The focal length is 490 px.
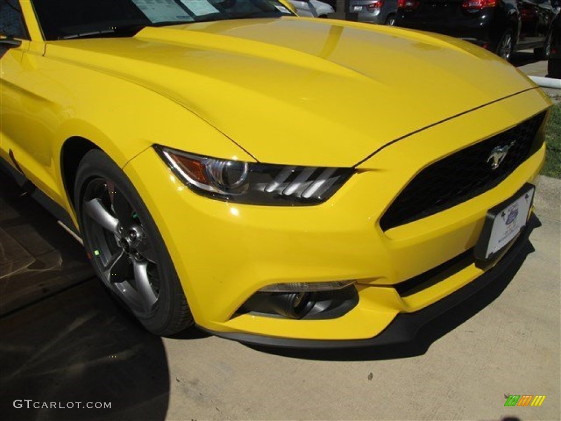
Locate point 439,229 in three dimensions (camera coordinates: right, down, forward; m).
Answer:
(0.54, 0.06, 1.69)

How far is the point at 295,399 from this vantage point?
1934mm

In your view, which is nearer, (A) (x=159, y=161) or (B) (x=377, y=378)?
(A) (x=159, y=161)

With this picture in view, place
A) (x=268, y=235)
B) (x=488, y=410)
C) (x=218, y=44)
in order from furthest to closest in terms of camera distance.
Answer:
(x=218, y=44), (x=488, y=410), (x=268, y=235)

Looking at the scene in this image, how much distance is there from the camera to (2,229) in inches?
127

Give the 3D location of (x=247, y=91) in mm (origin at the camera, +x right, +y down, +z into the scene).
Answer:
(-120, -431, 1787)

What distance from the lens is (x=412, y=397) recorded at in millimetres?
1938

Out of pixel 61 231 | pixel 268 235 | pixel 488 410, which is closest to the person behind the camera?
pixel 268 235

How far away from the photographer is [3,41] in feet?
8.95

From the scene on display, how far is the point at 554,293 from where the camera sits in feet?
8.36

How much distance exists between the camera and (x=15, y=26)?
2768mm

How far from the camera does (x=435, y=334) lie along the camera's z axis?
2.25m

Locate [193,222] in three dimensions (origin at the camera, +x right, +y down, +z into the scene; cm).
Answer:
(-28, 4, 161)

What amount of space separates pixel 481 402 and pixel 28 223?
9.45ft

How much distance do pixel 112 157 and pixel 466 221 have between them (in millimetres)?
1315

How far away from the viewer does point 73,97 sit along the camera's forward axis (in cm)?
209

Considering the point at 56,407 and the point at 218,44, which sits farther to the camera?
the point at 218,44

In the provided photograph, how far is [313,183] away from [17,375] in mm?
1528

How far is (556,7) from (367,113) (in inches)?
402

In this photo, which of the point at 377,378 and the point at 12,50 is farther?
the point at 12,50

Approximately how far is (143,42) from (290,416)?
6.11 ft

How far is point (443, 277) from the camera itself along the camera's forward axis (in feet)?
6.31

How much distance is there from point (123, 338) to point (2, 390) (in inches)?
19.9
